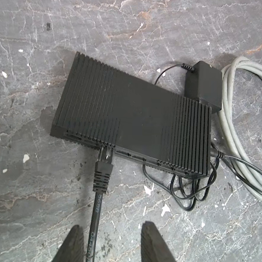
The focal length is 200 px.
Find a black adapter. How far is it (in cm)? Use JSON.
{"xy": [203, 87], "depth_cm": 22.2}
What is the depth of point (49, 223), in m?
0.152
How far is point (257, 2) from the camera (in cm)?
38.6
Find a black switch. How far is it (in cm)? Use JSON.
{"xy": [132, 118], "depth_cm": 17.2}
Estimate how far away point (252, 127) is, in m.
0.275
